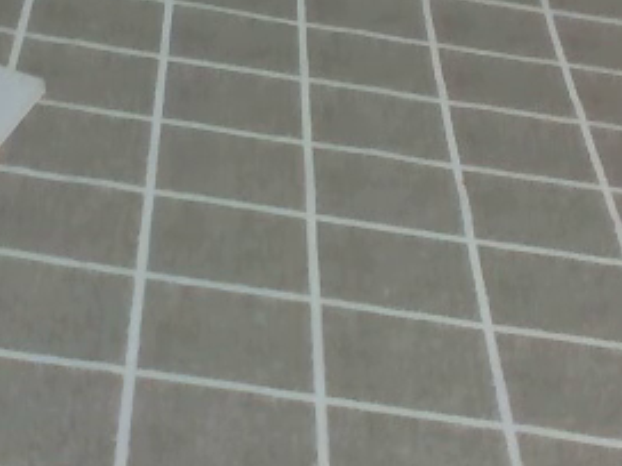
* **point column 458, row 60 camera range:** 0.500 m
* **point column 238, row 163 minus point column 37, row 334 depth:** 0.080 m
* **distance camera to point column 515, row 206:** 0.434 m
* **real distance point column 238, row 163 to point column 19, row 362:** 0.115 m
